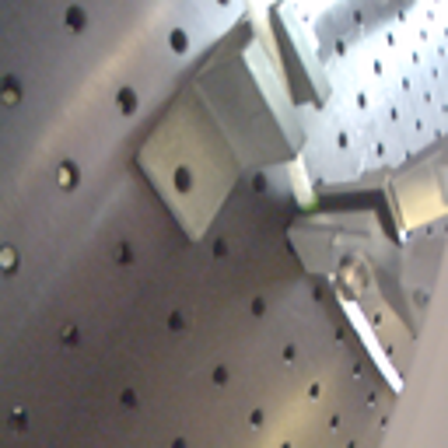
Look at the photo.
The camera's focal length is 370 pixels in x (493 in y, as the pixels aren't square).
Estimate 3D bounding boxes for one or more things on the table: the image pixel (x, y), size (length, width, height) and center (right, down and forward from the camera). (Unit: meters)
metal angle bracket: [236, 117]; [0.051, 0.030, 0.029]; [0.003, -0.023, 0.112] m

